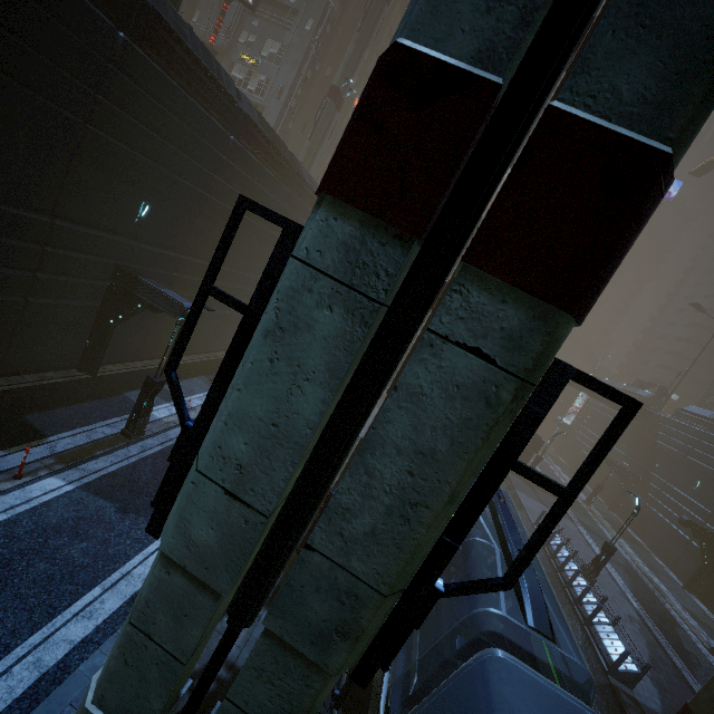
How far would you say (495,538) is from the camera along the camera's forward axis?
438 inches

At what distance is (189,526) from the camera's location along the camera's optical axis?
10.4 ft

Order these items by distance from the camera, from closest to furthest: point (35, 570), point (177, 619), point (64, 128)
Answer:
point (177, 619) → point (35, 570) → point (64, 128)

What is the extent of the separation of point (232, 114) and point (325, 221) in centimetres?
1783

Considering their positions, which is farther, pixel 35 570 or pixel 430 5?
pixel 35 570

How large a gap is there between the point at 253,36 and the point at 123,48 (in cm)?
3041

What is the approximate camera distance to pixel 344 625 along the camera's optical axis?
2934 mm

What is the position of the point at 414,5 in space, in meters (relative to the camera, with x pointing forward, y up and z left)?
(2.48, 2.44, -0.40)

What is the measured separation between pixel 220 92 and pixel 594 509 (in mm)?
45462

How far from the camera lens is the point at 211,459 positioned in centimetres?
307

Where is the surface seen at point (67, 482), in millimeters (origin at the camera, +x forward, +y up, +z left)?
(10102, -3551, 8192)

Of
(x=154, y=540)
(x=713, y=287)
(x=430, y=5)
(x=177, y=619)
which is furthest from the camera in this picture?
(x=713, y=287)

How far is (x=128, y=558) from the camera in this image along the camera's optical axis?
29.5ft

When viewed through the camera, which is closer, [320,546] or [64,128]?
[320,546]

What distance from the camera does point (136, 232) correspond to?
48.1 ft

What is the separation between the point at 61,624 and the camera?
282 inches

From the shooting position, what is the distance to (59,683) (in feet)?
20.9

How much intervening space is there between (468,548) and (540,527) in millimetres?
7766

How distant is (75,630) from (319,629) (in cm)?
751

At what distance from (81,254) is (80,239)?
0.64 m

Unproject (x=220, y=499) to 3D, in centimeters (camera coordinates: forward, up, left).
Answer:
(308, -123, 118)

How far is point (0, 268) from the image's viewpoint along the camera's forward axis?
1092 cm

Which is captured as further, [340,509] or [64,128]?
[64,128]
